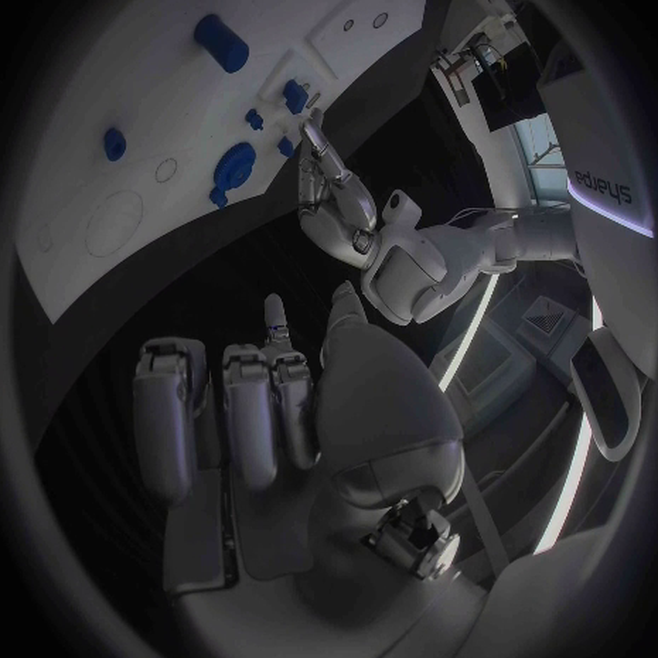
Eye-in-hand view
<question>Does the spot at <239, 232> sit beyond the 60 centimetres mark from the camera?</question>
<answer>No</answer>
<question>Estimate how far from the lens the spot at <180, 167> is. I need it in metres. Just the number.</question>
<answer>0.124</answer>
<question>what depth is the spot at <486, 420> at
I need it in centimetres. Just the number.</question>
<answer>173.5</answer>
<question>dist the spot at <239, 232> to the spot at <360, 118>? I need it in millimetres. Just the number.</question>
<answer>381</answer>
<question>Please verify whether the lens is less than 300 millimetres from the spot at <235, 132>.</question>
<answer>Yes</answer>
